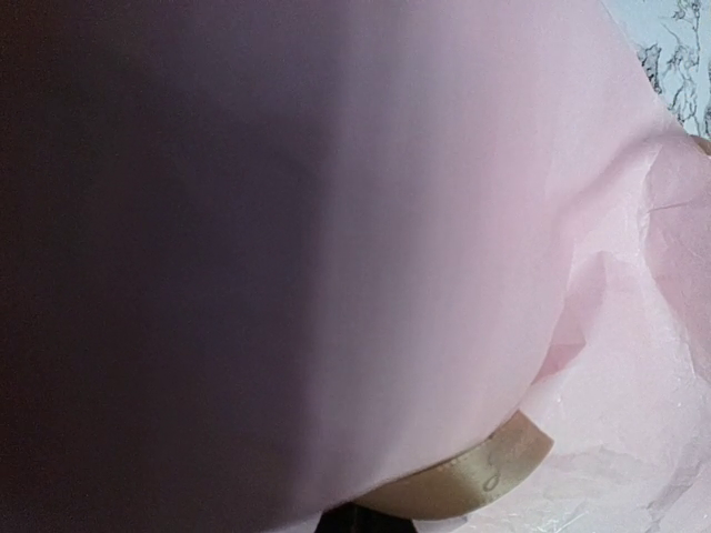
measured depth of the point at (588,64): 12.7 centimeters
measured depth of the point at (548,56): 12.4 centimeters
measured depth of the point at (649,31): 12.5 centimeters
